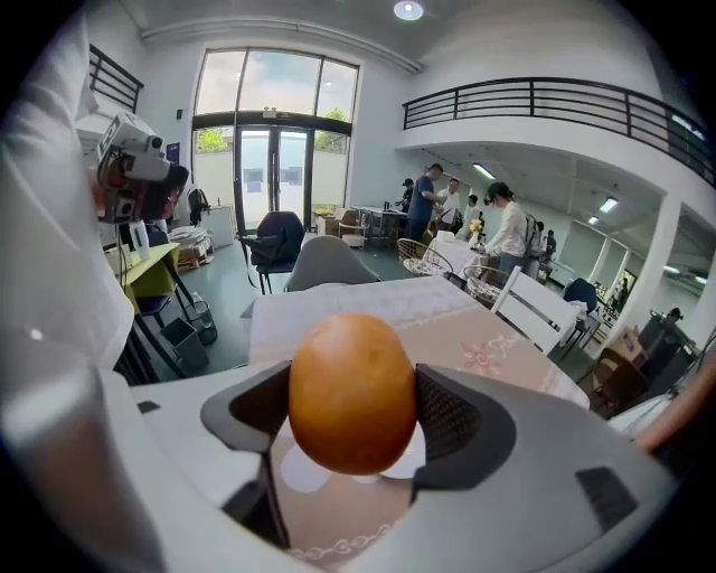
Estimate the camera's range to the spot at 323,413.

0.07 m

Can you tell how far the spot at 363,227 is from the camera?

3.25 m

Find the distance between the spot at 455,155 and the camera.

3.45 m

Let me know the depth of the spot at 398,191.

4.28 m

How far away from the viewer does the spot at 260,246 sit?

1.29 m

What's the range from the camera to the spot at 255,338?

0.31 m

The spot at 450,273 is how far from the camera?

1.37 m

